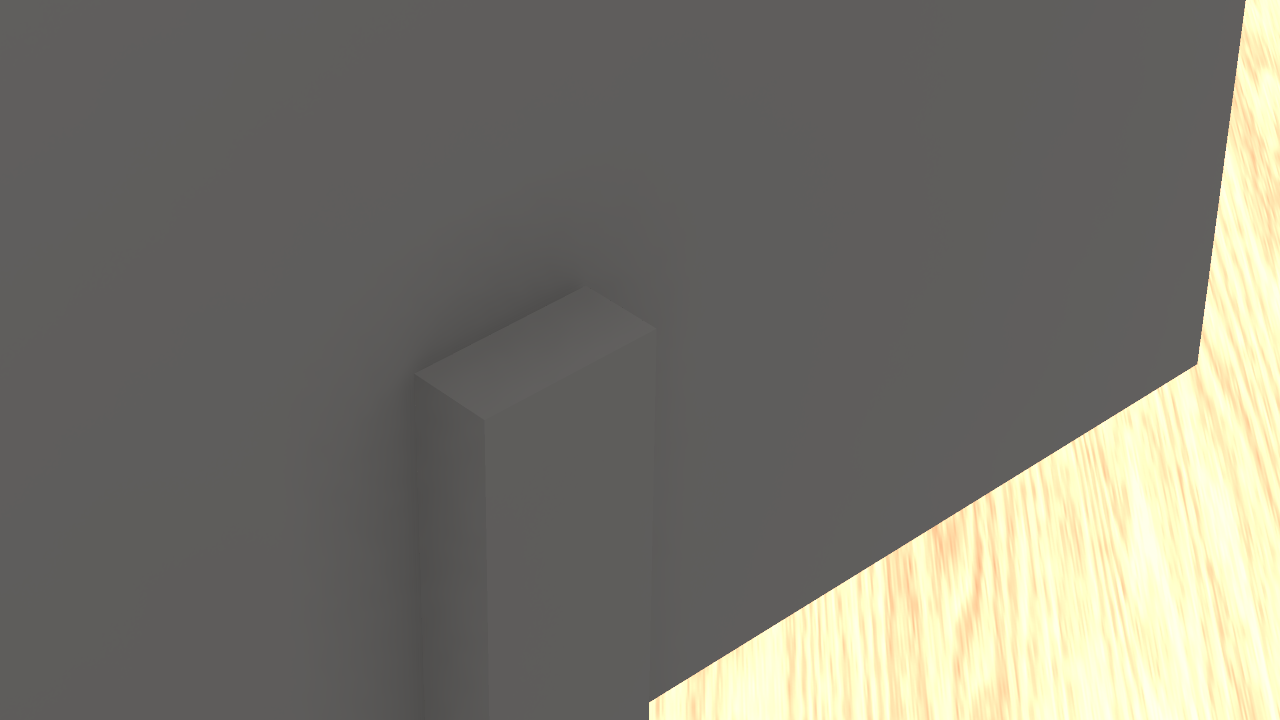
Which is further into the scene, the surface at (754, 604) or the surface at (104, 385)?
surface at (754, 604)

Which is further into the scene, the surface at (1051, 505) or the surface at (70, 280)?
surface at (1051, 505)

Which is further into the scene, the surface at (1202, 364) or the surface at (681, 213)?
surface at (1202, 364)

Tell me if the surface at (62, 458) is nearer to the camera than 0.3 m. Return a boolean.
false

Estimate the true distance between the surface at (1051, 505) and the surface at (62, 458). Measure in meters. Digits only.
0.561

